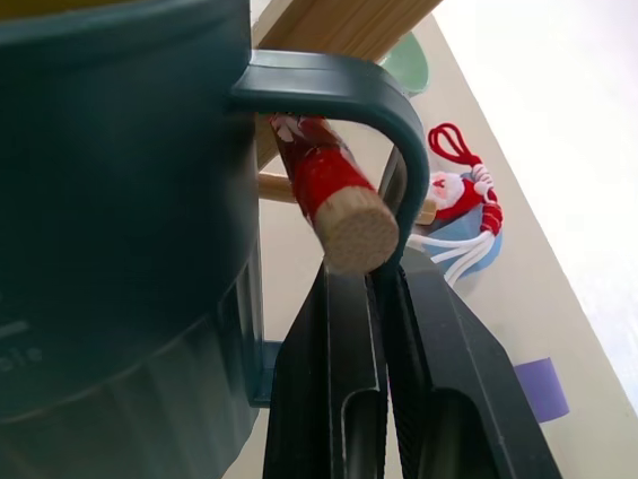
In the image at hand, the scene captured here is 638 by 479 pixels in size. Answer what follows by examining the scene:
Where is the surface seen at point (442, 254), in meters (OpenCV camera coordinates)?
(0.099, 0.012, 0.358)

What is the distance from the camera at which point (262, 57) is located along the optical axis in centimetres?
6.3

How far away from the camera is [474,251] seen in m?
0.365

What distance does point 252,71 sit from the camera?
0.061 meters

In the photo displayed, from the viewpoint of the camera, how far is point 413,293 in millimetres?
71

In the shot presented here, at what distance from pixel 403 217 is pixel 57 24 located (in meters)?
0.049

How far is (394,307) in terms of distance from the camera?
73mm

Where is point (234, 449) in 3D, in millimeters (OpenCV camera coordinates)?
(-21, 53, 112)

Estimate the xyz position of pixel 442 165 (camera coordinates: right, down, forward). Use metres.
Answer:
(0.127, -0.076, 0.456)

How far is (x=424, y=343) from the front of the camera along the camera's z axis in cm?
6.3

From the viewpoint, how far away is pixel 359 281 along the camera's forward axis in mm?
75

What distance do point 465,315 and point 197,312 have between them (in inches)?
1.70

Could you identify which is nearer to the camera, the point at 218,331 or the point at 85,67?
the point at 85,67

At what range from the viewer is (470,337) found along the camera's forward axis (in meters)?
0.065

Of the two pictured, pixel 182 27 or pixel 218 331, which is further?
pixel 218 331

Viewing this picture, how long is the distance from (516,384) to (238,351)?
0.053m

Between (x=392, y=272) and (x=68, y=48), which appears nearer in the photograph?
(x=68, y=48)

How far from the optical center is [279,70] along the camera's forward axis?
61 millimetres

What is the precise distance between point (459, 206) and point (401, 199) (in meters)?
0.337
